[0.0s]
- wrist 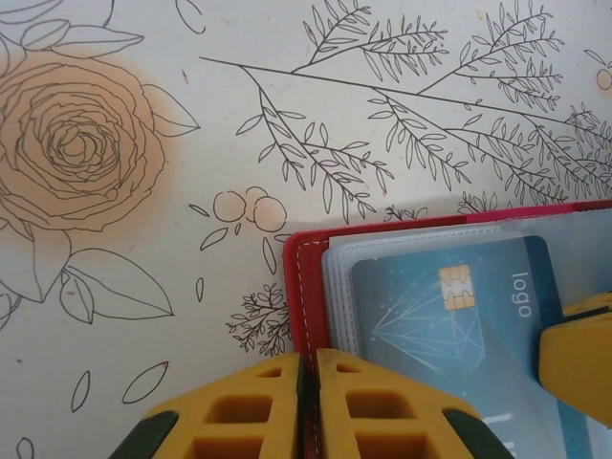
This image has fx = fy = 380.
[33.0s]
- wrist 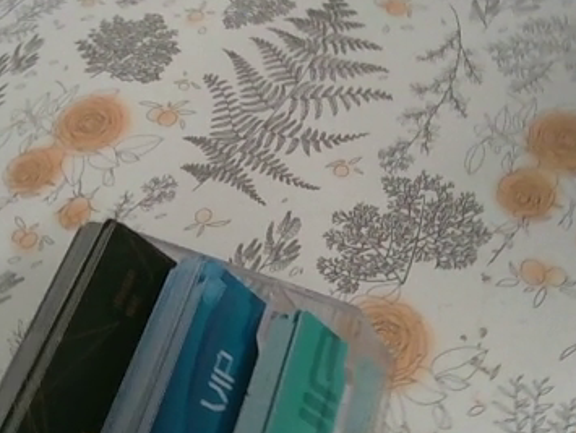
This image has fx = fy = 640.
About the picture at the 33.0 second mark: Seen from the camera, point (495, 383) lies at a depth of 27 cm.
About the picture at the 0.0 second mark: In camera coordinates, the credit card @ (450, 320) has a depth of 10 cm.
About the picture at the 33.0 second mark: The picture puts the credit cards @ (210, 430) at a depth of 22 cm.
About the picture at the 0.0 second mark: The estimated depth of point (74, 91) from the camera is 9 cm.
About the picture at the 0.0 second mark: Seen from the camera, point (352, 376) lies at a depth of 7 cm.
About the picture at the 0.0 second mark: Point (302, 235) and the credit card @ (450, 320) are 4 cm apart.
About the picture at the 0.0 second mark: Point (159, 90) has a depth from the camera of 9 cm.
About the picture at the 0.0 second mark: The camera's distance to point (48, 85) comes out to 8 cm.
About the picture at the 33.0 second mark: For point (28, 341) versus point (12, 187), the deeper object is point (12, 187).
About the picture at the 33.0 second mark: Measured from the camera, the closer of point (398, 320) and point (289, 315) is point (289, 315).
